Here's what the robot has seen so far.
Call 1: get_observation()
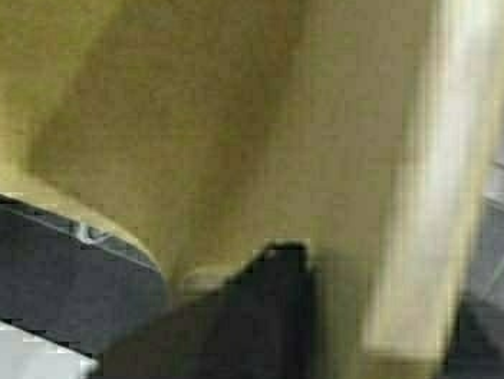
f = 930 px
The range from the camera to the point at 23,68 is 19.2 in.
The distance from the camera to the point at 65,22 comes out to 18.8 in.
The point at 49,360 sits 37.4 in from the camera.
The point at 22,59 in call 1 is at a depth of 19.2 in.
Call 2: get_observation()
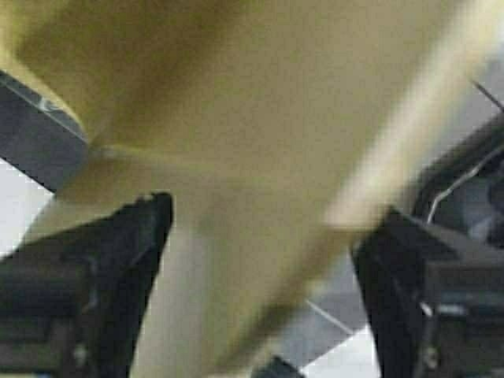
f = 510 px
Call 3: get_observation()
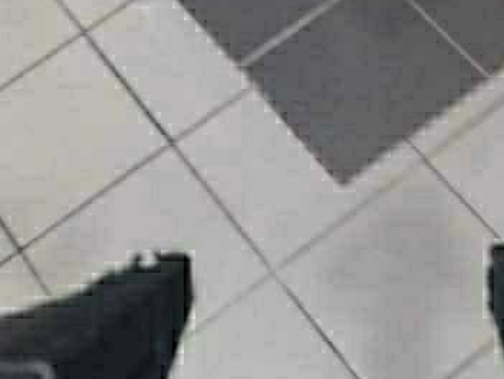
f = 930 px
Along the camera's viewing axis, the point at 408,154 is 53.0 in out.
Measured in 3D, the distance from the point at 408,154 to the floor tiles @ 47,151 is 21.8 in.
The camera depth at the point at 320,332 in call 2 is 46.4 in.
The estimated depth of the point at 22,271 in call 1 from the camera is 40.3 in.
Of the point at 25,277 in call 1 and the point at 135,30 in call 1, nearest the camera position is the point at 135,30 in call 1.
